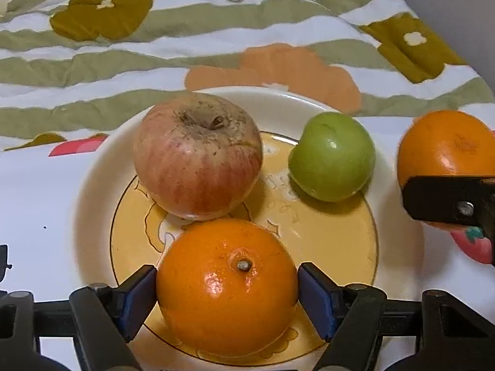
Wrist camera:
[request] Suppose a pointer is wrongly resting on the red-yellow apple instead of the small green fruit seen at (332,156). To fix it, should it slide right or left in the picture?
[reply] Right.
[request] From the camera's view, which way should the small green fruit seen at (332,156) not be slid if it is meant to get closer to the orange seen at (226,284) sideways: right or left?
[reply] Right.
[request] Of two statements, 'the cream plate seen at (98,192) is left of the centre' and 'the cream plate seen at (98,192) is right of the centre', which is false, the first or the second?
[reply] The second.
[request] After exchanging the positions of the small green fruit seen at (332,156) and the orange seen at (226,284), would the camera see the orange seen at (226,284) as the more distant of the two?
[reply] Yes.
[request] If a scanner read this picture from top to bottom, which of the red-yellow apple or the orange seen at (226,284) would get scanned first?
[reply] The red-yellow apple.
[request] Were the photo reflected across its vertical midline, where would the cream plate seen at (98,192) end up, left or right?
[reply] Right.
